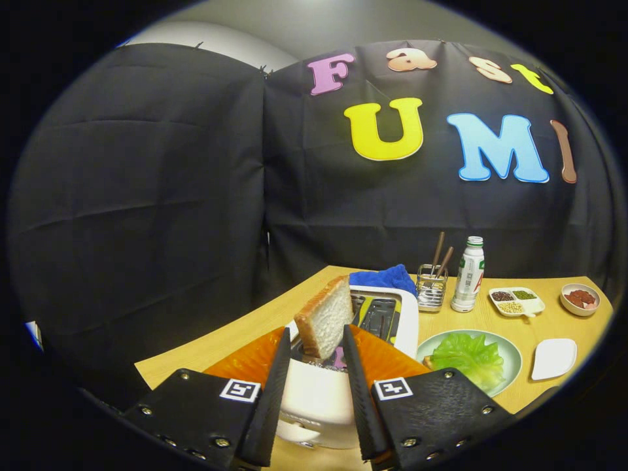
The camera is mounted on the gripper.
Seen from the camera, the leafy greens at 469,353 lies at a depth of 230 mm.
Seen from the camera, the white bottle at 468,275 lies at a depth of 384 mm.
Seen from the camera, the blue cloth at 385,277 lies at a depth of 512 mm.
